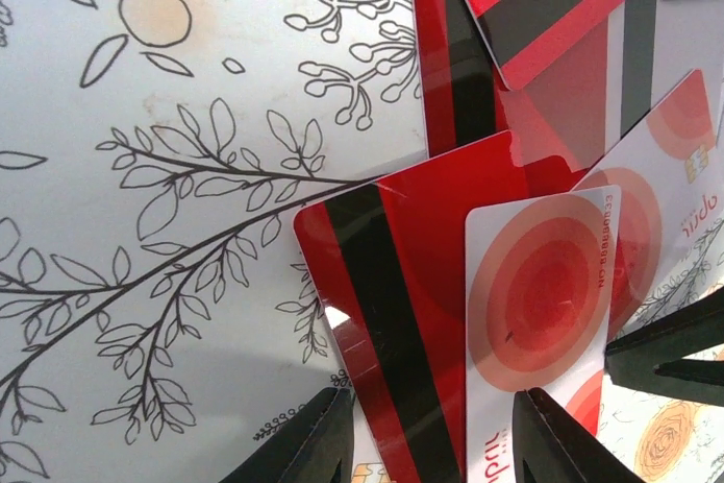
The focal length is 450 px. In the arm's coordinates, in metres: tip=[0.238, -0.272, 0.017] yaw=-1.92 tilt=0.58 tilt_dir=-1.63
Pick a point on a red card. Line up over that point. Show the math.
Red card: at (380, 235)
Where the gripper would land: (409, 387)
Offset right in the picture ≈ -0.006 m
Offset up in the picture ≈ 0.036 m
Picture right, in the arm's axes = (cos(yaw), sin(yaw)) = (cos(-1.92), sin(-1.92)) = (-0.342, -0.940)
Picture up, in the arm's axes = (-sin(yaw), cos(yaw)) = (0.940, -0.342)
Move = offset right * picture right + offset up * picture up = -0.006 * (-0.342, -0.940) + 0.036 * (0.940, -0.342) = (0.036, -0.007) m
Goal = tip + move = (0.238, -0.272) + (0.036, -0.007) = (0.274, -0.279) m
Length of the move = sqrt(0.036^2 + (-0.007)^2) = 0.037 m
Lined up already (within 0.02 m)? 0.037 >= 0.02, so no
